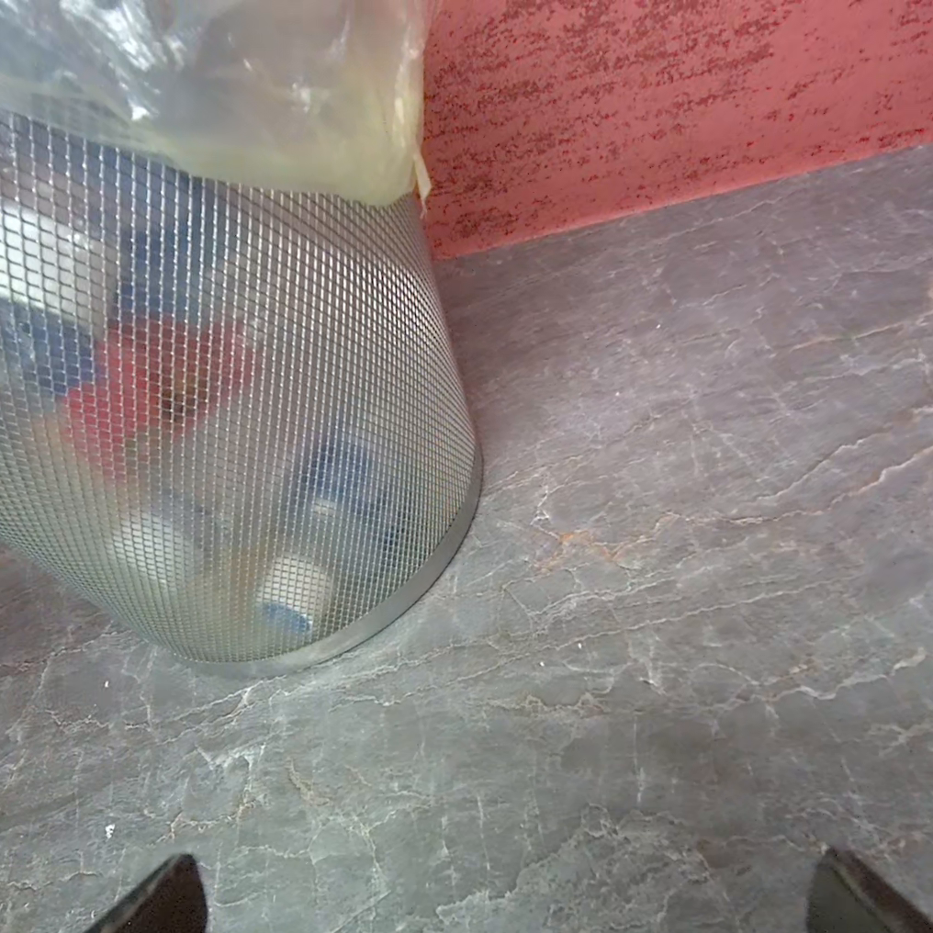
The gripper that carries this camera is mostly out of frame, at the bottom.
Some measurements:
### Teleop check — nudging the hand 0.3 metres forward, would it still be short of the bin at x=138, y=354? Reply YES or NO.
NO.

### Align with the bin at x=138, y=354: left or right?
Left.

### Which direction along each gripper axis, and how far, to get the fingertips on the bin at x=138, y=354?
0.104 metres left, 0.050 metres up and 0.125 metres forward.

